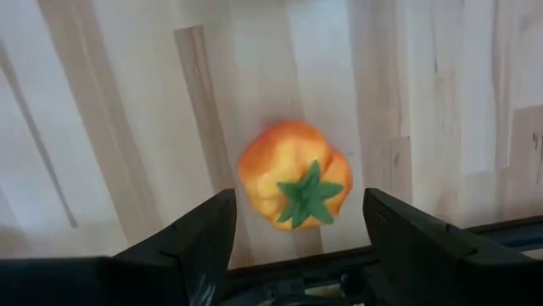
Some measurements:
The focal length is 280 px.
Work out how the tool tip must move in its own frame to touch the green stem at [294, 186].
Right: 0.003 metres, down: 0.025 metres, forward: 0.064 metres
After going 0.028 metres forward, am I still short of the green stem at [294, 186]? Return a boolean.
True
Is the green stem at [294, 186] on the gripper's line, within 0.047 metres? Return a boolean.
True
